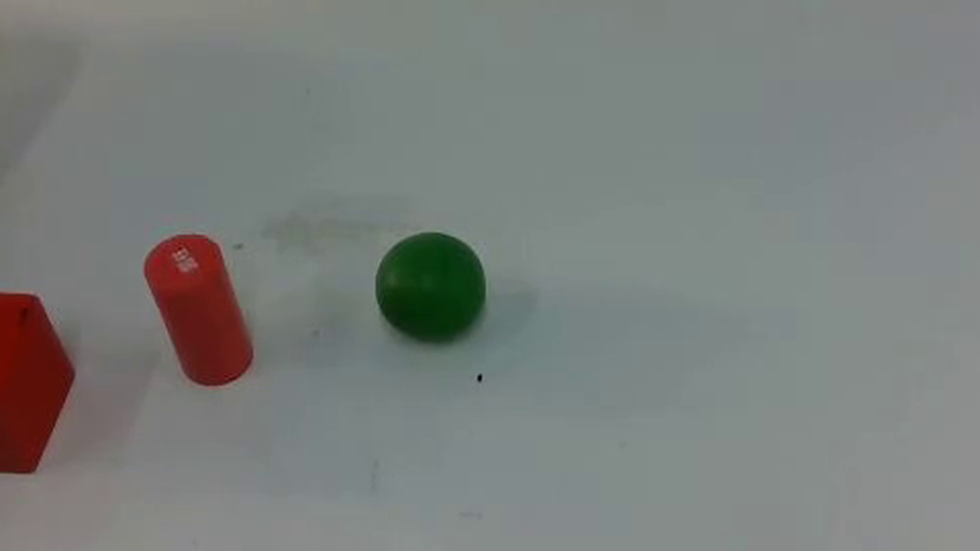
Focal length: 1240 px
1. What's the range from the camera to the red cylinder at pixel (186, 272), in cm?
45.9
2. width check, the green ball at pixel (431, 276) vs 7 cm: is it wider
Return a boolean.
false
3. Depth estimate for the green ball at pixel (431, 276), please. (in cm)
48.9
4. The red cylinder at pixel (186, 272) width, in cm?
2.7
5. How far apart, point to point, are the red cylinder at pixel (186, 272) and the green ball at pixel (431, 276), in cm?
9.3
